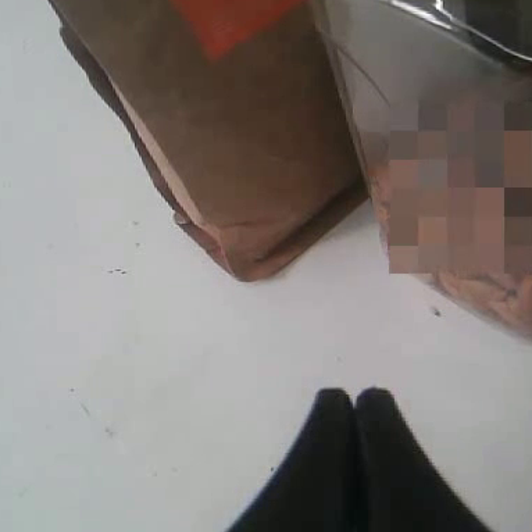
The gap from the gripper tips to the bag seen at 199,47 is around 14.5 cm.
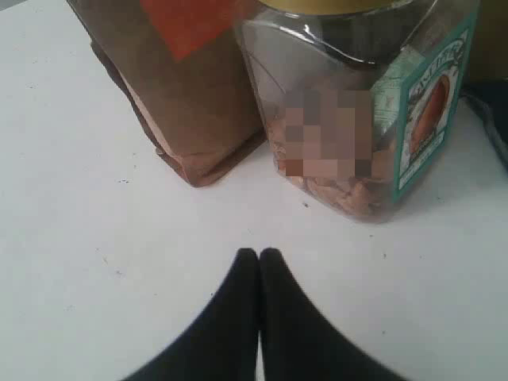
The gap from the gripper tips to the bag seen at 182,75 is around 14.9 cm.
